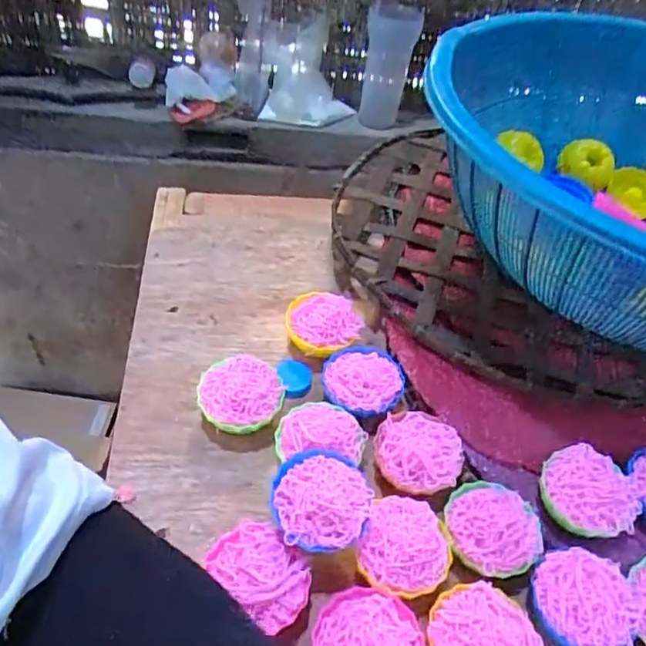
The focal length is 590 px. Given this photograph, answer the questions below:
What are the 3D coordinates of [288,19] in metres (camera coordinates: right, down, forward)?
(-0.044, -0.392, 0.763)

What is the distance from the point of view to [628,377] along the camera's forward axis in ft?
1.520

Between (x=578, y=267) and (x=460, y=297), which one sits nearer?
(x=578, y=267)

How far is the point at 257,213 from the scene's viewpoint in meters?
0.606

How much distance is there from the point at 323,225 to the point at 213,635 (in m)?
0.413

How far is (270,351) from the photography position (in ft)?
1.584

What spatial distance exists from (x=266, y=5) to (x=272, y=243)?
1.400 feet

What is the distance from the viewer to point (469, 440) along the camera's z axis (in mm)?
424

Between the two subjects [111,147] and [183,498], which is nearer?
[183,498]

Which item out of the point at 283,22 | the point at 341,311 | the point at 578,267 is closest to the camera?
the point at 578,267

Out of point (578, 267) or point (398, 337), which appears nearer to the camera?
point (578, 267)

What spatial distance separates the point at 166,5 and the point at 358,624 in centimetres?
81.8

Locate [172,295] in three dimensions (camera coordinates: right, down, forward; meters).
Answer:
(-0.131, -0.024, 0.512)

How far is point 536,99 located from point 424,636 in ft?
1.643

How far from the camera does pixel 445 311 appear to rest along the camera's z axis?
1.605 ft

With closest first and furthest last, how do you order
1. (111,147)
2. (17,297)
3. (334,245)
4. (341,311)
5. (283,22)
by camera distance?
(341,311) < (334,245) < (283,22) < (111,147) < (17,297)

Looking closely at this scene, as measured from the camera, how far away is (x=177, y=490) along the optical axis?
0.397 m

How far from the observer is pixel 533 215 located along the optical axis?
38.3cm

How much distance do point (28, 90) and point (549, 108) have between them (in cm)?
70.6

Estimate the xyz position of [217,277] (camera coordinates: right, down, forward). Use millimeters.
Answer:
(-96, -41, 532)

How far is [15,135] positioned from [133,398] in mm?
618

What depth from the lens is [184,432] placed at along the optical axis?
1.403ft

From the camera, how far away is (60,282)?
1.022 m
